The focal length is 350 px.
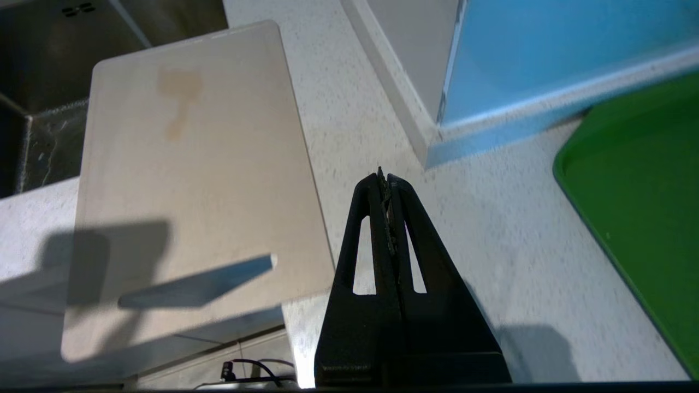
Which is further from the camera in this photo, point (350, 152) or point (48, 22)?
point (48, 22)

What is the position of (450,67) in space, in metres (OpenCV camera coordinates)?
(0.076, -0.097, 0.262)

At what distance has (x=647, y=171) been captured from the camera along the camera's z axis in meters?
0.331

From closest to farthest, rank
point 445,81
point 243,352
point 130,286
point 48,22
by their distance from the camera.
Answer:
point 445,81 < point 130,286 < point 48,22 < point 243,352

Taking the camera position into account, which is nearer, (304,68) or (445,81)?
(445,81)

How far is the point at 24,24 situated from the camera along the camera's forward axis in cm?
60.8

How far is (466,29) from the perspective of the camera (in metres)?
0.234

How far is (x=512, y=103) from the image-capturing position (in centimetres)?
32.4

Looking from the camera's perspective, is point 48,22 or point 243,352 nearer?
point 48,22

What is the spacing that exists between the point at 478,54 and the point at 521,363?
24.0cm

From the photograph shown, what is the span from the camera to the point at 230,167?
384 millimetres

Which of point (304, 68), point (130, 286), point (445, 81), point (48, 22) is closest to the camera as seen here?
point (445, 81)

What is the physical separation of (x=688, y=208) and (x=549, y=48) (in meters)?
0.198

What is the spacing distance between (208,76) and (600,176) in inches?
17.94

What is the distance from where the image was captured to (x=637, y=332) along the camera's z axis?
0.275 m

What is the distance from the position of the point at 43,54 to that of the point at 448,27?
0.774 meters

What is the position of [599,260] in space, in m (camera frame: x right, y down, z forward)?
(0.218, 0.055, 0.302)

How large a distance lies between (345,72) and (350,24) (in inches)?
3.36

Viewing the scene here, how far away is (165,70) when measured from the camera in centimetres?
45.9

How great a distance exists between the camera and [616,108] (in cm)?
33.3

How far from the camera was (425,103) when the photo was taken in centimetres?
33.4

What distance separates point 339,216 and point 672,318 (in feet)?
0.936

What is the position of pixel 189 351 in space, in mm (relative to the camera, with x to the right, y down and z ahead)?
(-424, 411, 933)
